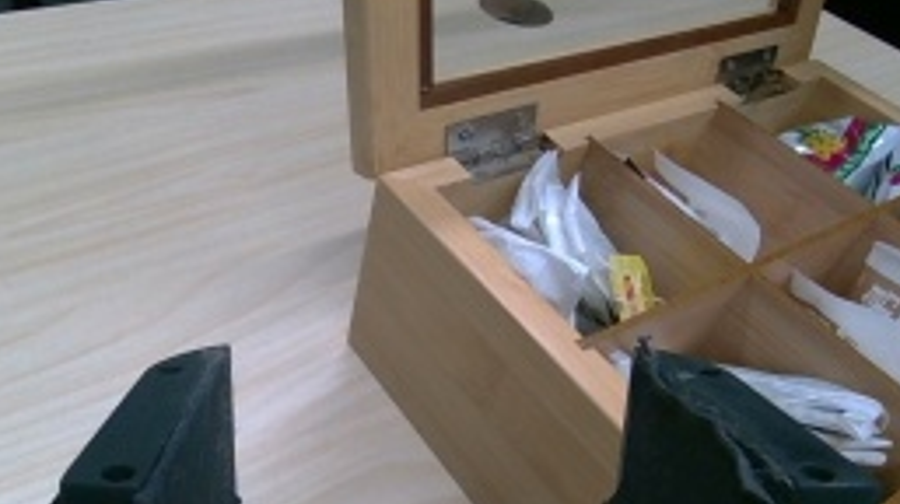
Input: Because of the wooden tea box located at <705, 78>, which side of the frame is the risky lane, right or left?
Output: right
Input: Would the part of the wooden tea box located at <705, 78> survive a crop that discards the right half of the image?
Output: no
